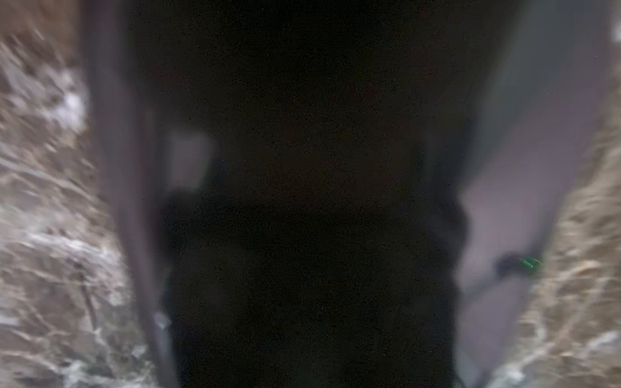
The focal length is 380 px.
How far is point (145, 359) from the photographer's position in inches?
5.32

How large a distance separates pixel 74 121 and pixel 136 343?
0.07m

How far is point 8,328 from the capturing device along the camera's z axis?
5.08 inches

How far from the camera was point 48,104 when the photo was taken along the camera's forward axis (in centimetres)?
10.4

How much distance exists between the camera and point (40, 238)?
11.8cm

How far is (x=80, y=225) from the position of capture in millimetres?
117

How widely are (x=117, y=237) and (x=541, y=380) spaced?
155 millimetres

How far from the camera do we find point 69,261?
12.1 cm

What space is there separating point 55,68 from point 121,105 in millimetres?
19

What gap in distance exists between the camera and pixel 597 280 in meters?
0.13

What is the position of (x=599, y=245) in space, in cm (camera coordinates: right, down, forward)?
(9.3, 1.5, 12.5)

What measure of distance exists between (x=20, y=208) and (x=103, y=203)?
0.98 inches

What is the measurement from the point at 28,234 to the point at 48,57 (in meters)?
0.05

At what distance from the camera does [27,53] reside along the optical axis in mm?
99

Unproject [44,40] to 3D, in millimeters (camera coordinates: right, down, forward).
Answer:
(-70, -38, 98)

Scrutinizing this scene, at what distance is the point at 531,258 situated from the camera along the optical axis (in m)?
0.13

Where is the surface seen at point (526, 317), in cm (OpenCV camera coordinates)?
(7.4, 3.9, 13.4)

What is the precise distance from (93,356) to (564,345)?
0.538ft

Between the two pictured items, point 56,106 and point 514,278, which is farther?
point 514,278
